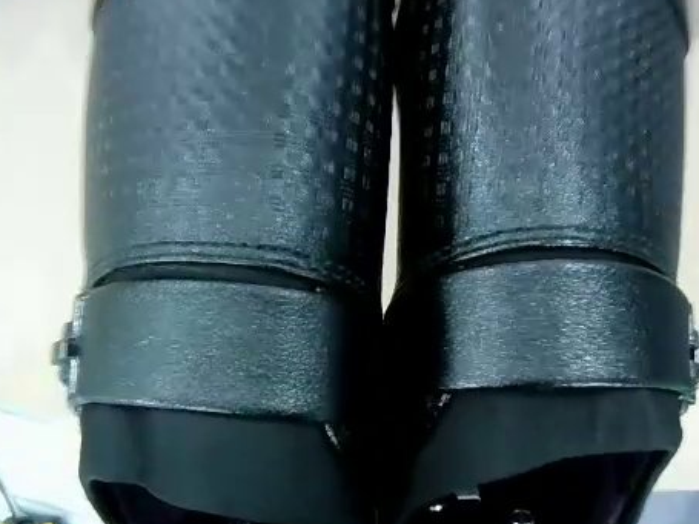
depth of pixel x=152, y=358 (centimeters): 8.8
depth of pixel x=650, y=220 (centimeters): 9.6
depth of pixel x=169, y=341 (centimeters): 8.8
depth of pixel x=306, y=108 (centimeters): 9.8
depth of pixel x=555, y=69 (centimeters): 9.5
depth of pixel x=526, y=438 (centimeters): 8.4
